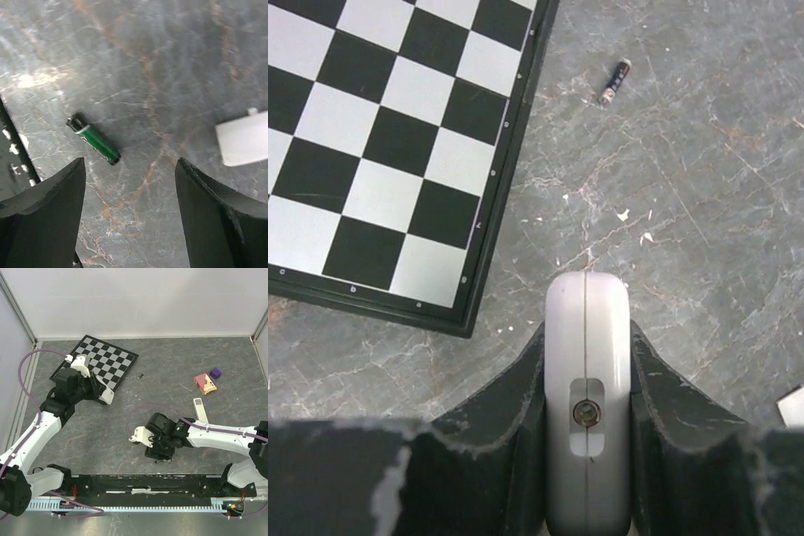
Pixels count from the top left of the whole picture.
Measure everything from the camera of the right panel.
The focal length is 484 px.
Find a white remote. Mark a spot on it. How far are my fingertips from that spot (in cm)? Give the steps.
Where the fingertips would meet: at (589, 329), depth: about 14.9 cm
White remote: at (588, 323), depth: about 9.0 cm
Forward = object depth - fingertip depth = 9.0 - 14.9 = -5.9 cm
Right of the fingertips: about 0.1 cm
Down from the fingertips: about -0.9 cm
Straight-line distance = sqrt(forward^2 + right^2 + down^2) = sqrt((-5.9)^2 + 0.1^2 + (-0.9)^2) = 6.0 cm
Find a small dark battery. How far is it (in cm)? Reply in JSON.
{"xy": [614, 80], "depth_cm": 36.7}
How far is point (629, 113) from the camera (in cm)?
37.8
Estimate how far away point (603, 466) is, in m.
0.044
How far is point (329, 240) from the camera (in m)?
0.263
